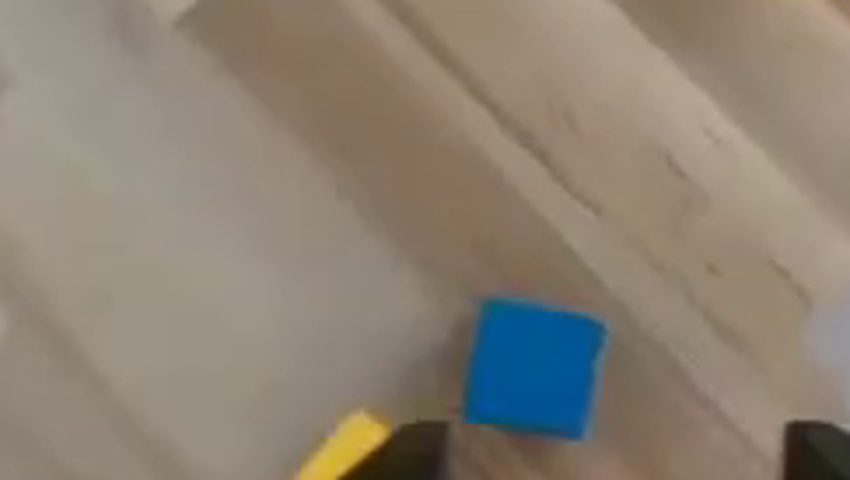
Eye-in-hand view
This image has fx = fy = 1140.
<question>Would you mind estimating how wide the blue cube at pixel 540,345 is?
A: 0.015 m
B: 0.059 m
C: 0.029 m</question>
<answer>C: 0.029 m</answer>
